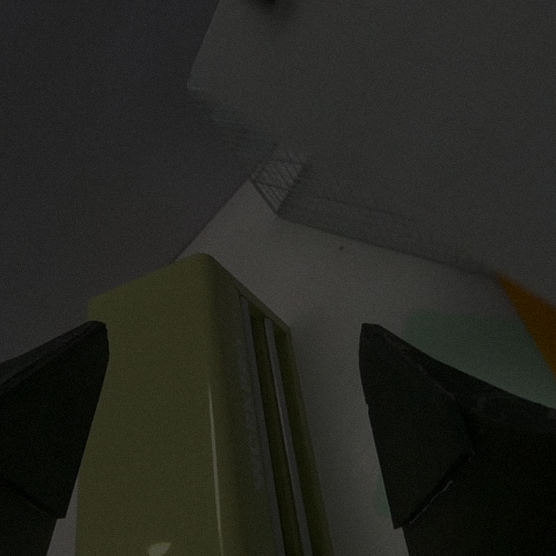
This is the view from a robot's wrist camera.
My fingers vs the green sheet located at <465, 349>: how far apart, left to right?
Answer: Should be 23.2 cm to the right.
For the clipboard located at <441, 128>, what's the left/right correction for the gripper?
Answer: My estimate is 11.4 cm to the right.
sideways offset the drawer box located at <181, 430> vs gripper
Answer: From here, 4.6 cm to the left.
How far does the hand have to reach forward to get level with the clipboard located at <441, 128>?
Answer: It's 14.7 cm.
